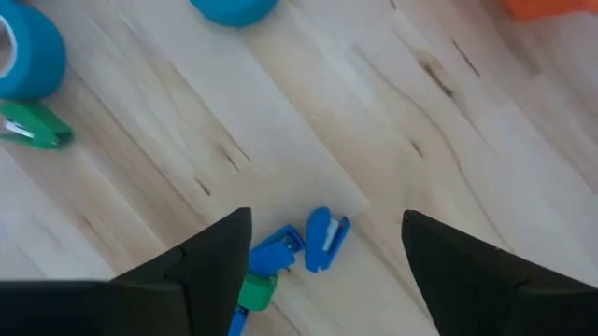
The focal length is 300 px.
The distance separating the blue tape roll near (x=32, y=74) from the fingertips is 7.9 inches.
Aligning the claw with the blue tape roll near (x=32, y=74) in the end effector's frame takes 6.8 inches left and 1.8 inches up.
